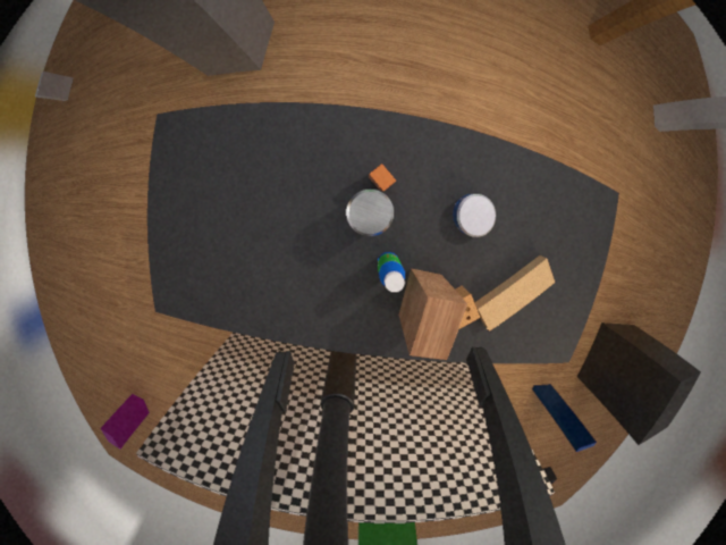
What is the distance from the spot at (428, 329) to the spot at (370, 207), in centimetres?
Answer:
21.2 cm
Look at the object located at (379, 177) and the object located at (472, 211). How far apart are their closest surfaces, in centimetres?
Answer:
13.3 cm
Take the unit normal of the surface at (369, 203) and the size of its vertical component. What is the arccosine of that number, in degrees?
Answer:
0 deg
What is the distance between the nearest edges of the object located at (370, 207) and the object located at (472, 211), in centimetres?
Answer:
13.1 cm
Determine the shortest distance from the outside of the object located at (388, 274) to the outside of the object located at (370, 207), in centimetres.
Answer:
5.4 cm
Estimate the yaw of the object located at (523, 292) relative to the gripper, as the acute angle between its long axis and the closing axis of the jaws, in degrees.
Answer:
34 deg
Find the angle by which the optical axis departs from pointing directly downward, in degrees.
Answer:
16 deg
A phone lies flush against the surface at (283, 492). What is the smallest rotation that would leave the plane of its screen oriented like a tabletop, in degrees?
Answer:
90 deg
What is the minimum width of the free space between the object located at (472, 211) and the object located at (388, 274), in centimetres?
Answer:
13.6 cm
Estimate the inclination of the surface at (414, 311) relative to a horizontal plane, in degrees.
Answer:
90 deg
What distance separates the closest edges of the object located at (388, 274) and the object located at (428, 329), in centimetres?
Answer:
2.7 cm
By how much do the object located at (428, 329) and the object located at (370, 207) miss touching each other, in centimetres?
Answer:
11.0 cm
